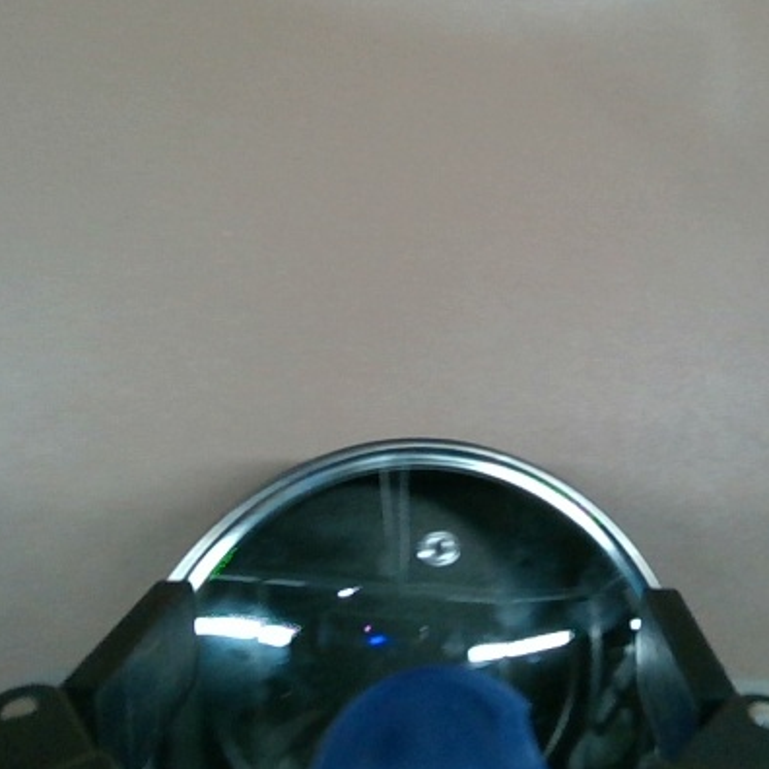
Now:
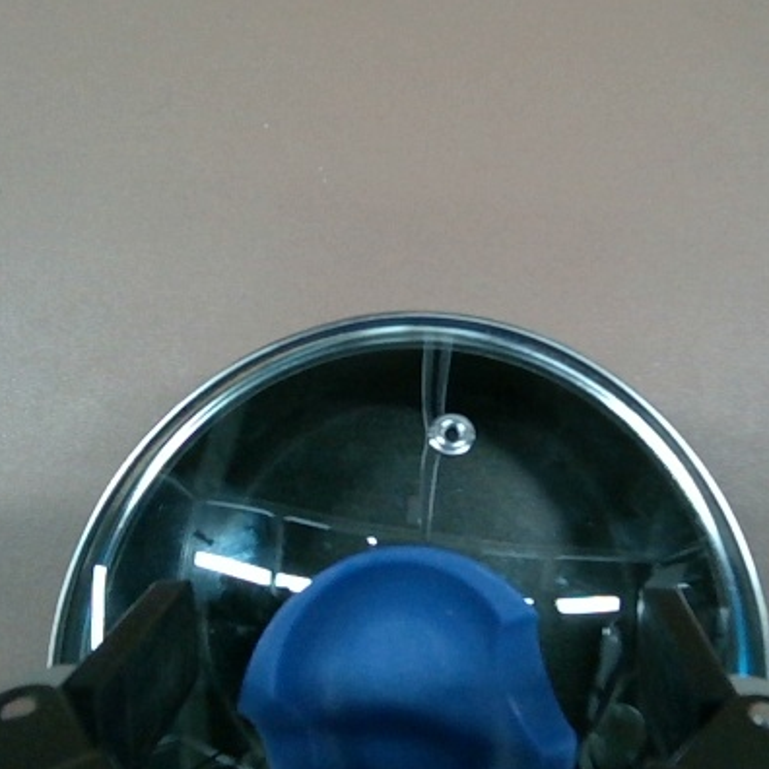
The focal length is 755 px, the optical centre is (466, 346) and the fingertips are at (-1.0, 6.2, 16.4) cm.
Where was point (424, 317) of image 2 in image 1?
[409, 441]
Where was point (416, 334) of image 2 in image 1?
[403, 457]
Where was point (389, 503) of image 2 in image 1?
[361, 562]
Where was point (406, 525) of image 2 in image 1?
[379, 578]
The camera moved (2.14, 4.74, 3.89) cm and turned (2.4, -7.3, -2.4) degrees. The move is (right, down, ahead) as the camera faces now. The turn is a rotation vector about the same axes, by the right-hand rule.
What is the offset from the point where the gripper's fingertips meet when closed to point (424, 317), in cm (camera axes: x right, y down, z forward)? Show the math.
In image 1: (409, 441)
Lens distortion: small
With the camera's turn undone = (409, 441) rotated by (-2.4, 7.3, 2.4) degrees = (501, 473)
Disparity in y = 473 - 317 = 156 px
Pixels from centre = 473 - 346 = 127 px
Depth = (focal length * move down - pixels from centre * move ahead) / disparity = (755 * 4.74 - 127 * 3.89) / 156 = (3578.7 - 494.03) / 156 = 3084.67 / 156 = 19.8 cm
Right of the camera = (x - centre x) * depth / focal length = (424 - 466) * 19.8 / 755 = -1.1 cm
Down from the camera = (y - centre y) * depth / focal length = (317 - 346) * 19.8 / 755 = -0.8 cm
From the fingertips = (right, down, depth) - fingertips = (-1.1, -0.8, 19.8) - (-1.0, 6.2, 16.4) = (-0.1, -7.0, 3.4) cm
Would closing now pinch that exact spot? no
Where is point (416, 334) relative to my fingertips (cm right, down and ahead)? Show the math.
In image 1: (403, 457)
Lens distortion: small
With the camera's turn undone = (403, 457) rotated by (-2.4, 7.3, 2.4) degrees = (494, 488)
Disparity in y = 488 - 334 = 154 px
Pixels from centre = 488 - 346 = 142 px
Depth = (focal length * move down - pixels from centre * move ahead) / disparity = (755 * 4.74 - 142 * 3.89) / 154 = (3578.7 - 552.38) / 154 = 3026.32 / 154 = 19.7 cm
Right of the camera = (x - centre x) * depth / focal length = (416 - 466) * 19.7 / 755 = -1.3 cm
Down from the camera = (y - centre y) * depth / focal length = (334 - 346) * 19.7 / 755 = -0.3 cm
From the fingertips = (right, down, depth) - fingertips = (-1.3, -0.3, 19.7) - (-1.0, 6.2, 16.4) = (-0.3, -6.5, 3.3) cm
Would closing now pinch that exact spot? no
